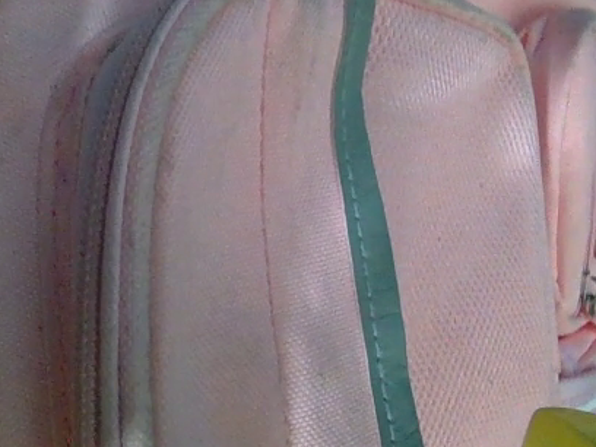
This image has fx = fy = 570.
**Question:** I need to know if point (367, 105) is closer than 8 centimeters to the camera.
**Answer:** No

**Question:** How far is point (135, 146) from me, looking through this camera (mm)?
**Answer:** 91

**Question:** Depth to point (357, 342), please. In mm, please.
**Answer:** 117

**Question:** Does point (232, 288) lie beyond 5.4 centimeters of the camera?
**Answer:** Yes

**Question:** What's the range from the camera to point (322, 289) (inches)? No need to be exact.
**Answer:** 4

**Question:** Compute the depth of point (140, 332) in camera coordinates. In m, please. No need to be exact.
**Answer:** 0.09

